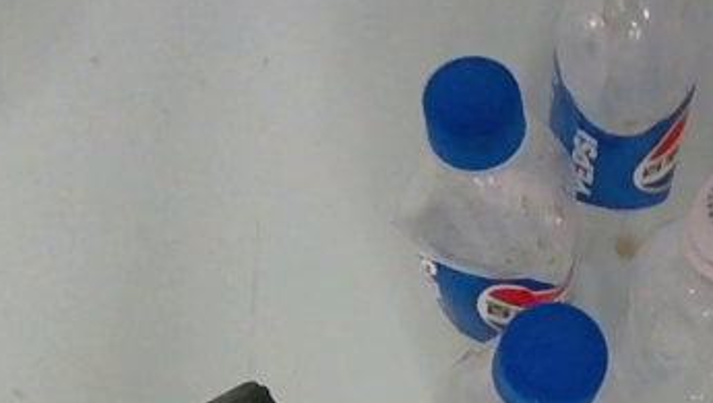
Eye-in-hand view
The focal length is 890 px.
Need depth of the blue cap seen at (550,360) from the camera. Use cm.
About 21.7 centimetres
For my depth test, please say which of the point at (362,170) and the point at (674,273) is the farther object.
The point at (362,170)
I'd like the distance from the camera to the point at (9,284). Use cm.
About 53.2 centimetres
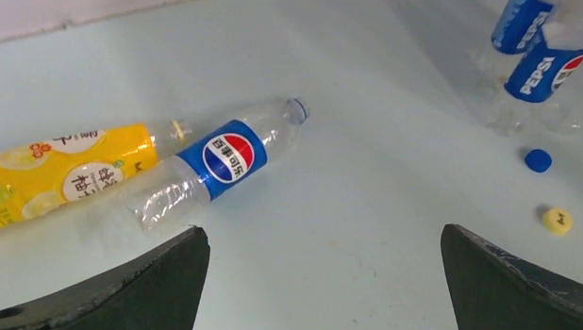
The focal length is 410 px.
Need depth of the yellow-orange bottle seen at (41,178) from the camera. Use cm.
About 37.3 centimetres
For my depth test, please say which of the point at (288,61) and the point at (220,164) is the farther object.
The point at (288,61)
I'd like the distance from the camera to the Pepsi bottle seen at (222,156). Use cm.
About 40.6 centimetres
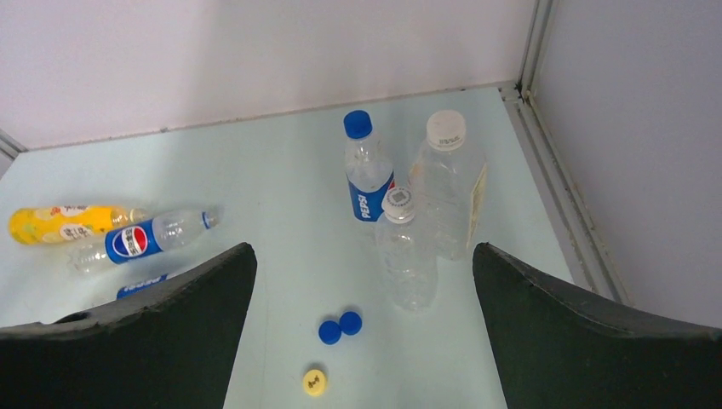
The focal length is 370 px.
Need depth of the capped Pepsi bottle seen at (366,175) from the camera. Use cm.
About 44.1 centimetres
For my depth test, please say which of the point at (86,337) and the blue caps seen at (335,329) is the farther object.
The blue caps seen at (335,329)
I'd like the distance from the camera to the yellow cap seen at (313,382). Use cm.
About 45.6 centimetres
